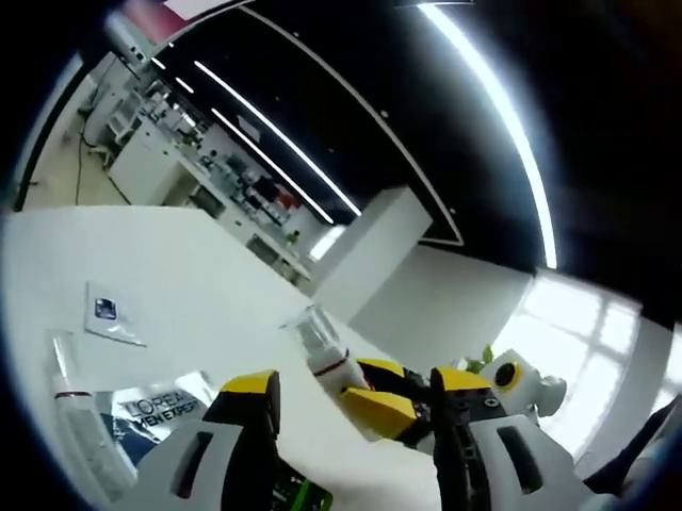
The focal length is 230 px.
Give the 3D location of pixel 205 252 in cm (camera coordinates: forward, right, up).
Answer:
(42.1, -32.1, 3.6)

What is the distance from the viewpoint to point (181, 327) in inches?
7.13

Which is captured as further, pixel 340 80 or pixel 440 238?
pixel 440 238

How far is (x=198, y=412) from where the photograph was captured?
111 millimetres

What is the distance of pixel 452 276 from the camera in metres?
3.350

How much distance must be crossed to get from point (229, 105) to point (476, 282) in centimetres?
654.4

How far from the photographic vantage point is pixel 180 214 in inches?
18.31

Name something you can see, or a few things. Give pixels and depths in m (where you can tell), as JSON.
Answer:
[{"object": "small sachet", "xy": [107, 316]}, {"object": "worktop", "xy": [160, 287], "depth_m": 0.193}]

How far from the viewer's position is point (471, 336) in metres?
2.480

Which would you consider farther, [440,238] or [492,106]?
[440,238]

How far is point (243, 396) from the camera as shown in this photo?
76 mm

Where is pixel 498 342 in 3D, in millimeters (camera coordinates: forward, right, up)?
(2185, 1749, -872)

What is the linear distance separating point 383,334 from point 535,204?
2.884 metres

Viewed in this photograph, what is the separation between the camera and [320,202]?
5.412 m

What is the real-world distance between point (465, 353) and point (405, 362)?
869 mm

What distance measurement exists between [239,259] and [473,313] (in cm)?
290.4

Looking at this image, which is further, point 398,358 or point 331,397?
point 398,358

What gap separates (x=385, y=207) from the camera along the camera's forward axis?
10.042ft
